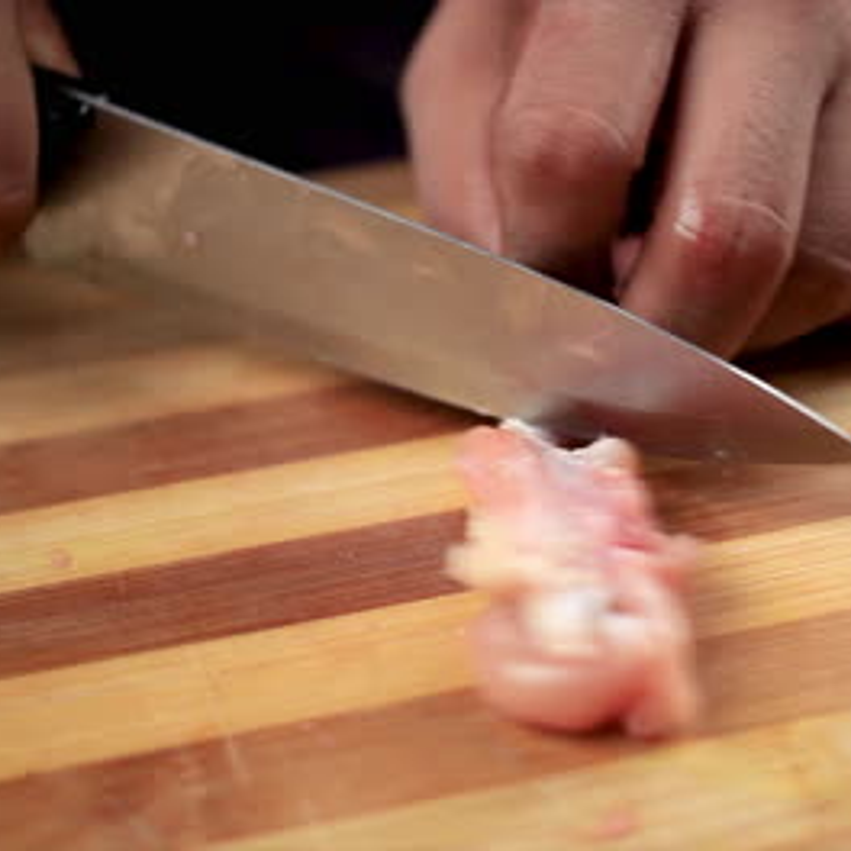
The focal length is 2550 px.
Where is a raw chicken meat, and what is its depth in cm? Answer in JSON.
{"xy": [575, 588], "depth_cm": 47.0}
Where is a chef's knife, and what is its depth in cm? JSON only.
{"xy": [394, 294], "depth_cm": 52.7}
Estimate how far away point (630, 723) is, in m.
0.46
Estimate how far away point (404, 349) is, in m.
0.53
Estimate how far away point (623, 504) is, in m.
0.49
